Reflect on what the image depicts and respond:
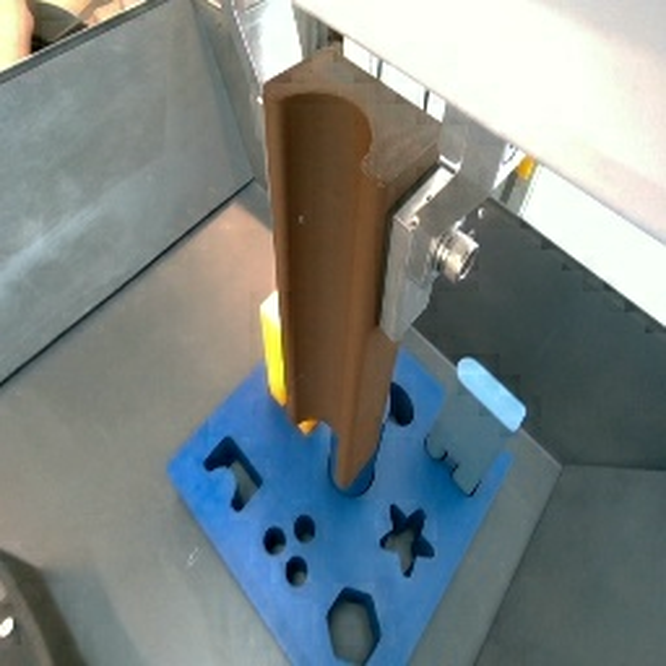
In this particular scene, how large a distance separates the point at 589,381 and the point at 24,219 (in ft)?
1.992

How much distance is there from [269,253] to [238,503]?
25.8 cm

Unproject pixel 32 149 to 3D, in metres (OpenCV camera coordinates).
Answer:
(-0.335, -0.158, 0.460)

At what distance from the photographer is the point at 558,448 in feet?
1.392

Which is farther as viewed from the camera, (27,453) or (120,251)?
(120,251)

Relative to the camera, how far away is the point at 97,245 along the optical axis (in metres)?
0.494

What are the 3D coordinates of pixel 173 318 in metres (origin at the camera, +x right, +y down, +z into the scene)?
(-0.186, -0.013, 0.495)

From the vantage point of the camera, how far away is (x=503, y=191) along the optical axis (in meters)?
0.431

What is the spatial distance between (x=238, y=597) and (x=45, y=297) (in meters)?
0.339

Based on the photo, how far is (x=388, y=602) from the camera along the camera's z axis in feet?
1.057

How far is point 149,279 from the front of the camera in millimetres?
519

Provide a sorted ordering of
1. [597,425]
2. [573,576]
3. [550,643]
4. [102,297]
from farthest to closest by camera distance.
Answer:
[102,297] → [597,425] → [573,576] → [550,643]

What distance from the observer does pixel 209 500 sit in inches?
13.88

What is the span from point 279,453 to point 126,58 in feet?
1.401

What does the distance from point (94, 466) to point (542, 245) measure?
46.6cm

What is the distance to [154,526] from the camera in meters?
0.391

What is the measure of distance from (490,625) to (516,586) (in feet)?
0.117

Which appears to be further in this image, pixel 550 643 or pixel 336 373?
pixel 550 643

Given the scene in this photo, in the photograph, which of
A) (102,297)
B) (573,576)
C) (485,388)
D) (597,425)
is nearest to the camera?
(485,388)

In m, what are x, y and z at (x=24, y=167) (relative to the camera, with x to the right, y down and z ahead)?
(-0.341, -0.141, 0.456)

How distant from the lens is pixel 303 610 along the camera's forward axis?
0.318m

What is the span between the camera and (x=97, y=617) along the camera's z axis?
0.356 meters

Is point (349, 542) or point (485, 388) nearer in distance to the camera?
point (485, 388)
